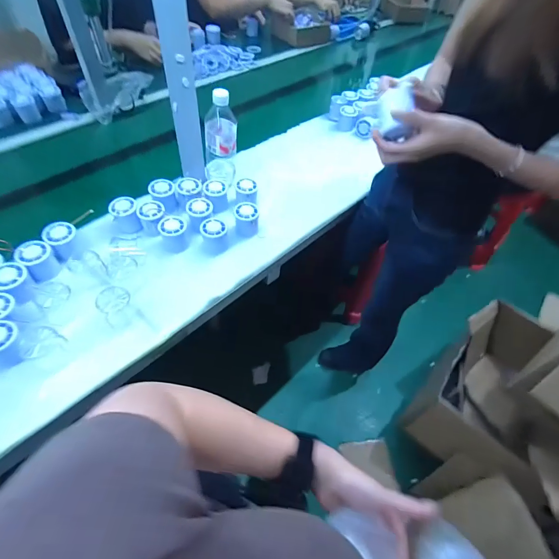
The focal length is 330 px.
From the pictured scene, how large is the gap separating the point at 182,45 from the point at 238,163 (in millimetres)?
415

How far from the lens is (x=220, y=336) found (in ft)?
4.07

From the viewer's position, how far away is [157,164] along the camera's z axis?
121.6 centimetres

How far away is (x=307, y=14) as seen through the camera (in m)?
1.58

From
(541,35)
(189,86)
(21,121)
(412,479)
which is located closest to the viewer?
(541,35)

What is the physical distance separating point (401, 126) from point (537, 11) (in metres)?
0.20

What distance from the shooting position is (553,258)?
1984mm

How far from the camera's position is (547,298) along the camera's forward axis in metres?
1.24

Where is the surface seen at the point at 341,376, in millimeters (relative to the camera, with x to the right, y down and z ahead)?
(256, 398, 1364)

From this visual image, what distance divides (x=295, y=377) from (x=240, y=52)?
4.426 ft

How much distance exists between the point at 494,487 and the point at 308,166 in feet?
3.37

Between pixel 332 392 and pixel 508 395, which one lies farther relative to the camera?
pixel 332 392

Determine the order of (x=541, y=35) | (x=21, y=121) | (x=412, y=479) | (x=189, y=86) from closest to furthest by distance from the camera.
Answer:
(x=541, y=35), (x=189, y=86), (x=21, y=121), (x=412, y=479)

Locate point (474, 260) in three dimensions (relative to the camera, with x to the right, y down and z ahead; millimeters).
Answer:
(1018, -101, 1730)

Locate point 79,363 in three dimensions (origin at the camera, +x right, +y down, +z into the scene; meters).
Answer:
(-0.427, 0.180, 0.708)

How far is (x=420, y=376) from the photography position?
136.1 centimetres

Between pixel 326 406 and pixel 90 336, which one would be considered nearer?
pixel 90 336

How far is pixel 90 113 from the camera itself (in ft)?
3.30

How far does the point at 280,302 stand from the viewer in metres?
1.37

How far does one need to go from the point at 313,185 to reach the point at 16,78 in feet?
3.18

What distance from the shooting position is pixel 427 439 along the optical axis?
1037 mm

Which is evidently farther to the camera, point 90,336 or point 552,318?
point 552,318

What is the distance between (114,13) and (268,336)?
1.23 m
